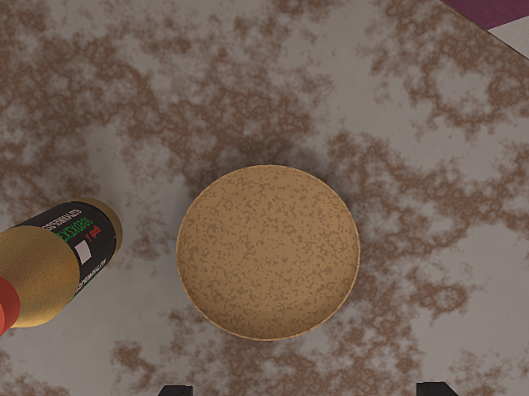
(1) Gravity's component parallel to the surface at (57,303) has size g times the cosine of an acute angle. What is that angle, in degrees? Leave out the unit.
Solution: 26
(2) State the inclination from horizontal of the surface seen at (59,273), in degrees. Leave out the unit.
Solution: 63
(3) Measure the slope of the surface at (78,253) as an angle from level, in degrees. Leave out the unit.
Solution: 90
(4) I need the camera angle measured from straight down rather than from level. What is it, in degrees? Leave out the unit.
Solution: 11
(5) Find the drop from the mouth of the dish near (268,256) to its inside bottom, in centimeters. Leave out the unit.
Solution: 1.6
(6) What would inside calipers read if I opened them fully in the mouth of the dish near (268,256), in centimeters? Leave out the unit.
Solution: 12.3
